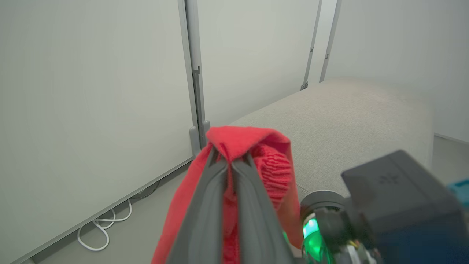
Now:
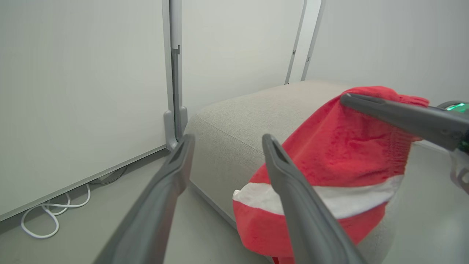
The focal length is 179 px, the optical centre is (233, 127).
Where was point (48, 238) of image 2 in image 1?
[101, 250]
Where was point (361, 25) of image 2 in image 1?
[382, 17]
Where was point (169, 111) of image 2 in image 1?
[194, 127]
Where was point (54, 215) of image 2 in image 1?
[103, 229]
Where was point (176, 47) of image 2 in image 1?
[196, 68]
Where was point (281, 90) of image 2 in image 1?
[300, 98]
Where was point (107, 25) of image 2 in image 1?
[135, 61]
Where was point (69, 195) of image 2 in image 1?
[114, 210]
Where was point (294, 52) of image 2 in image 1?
[311, 50]
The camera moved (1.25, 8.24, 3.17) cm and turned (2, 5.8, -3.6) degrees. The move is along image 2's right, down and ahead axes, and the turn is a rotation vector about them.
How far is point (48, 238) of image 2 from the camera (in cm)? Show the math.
Match in image 1: (101, 250)
Lens distortion: too large to triangulate
Estimated depth ≈ 48.5 cm
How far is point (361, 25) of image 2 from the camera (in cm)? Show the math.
Match in image 1: (382, 17)
Lens distortion: too large to triangulate
Estimated depth ≈ 110.9 cm
